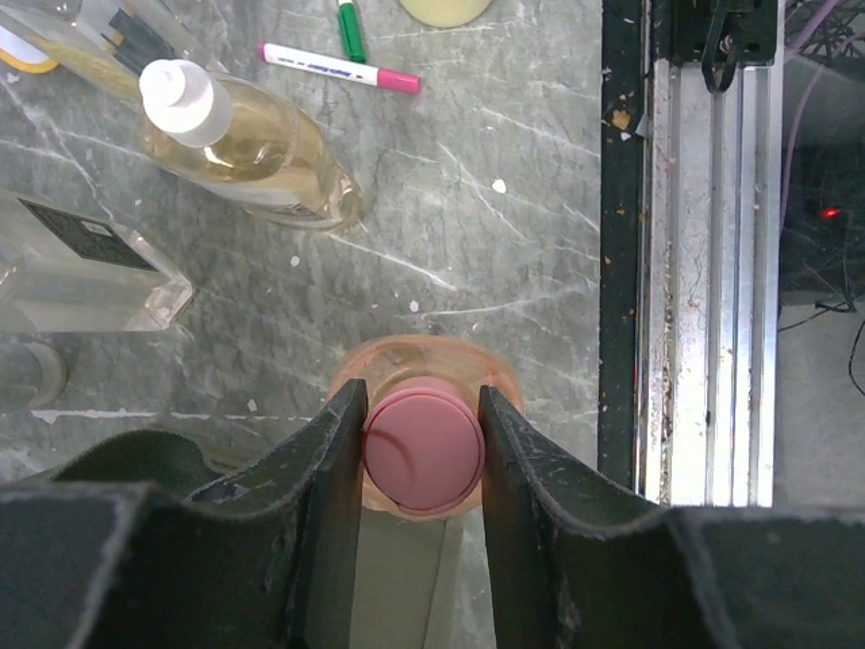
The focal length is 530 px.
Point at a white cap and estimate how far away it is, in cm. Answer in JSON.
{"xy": [187, 104], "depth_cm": 21.0}
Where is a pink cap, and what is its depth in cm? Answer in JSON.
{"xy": [425, 453], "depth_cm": 12.5}
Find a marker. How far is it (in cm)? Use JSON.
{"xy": [277, 54], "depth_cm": 38.4}
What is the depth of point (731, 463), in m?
0.376
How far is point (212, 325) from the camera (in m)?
0.397
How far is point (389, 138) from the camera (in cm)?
38.9
